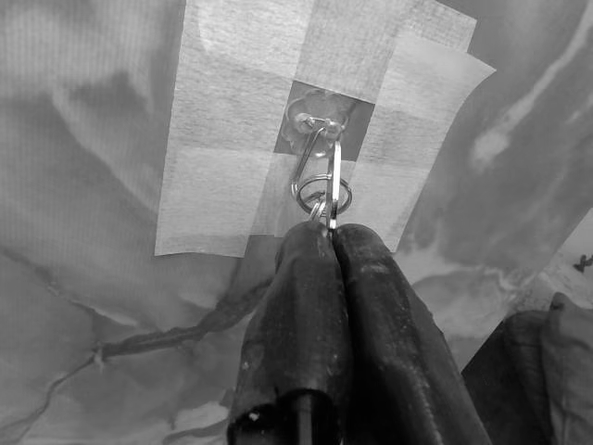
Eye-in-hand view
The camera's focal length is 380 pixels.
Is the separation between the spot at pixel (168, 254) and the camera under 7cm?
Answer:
no
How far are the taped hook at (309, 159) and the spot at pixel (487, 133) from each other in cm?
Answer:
8.9
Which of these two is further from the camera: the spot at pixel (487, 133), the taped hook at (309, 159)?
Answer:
spot at pixel (487, 133)
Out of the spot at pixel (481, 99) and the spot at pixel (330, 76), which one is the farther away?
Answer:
spot at pixel (481, 99)
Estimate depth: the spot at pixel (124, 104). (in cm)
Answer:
11.5
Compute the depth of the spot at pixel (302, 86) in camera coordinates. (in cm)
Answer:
12.8
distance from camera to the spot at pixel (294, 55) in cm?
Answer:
12.2
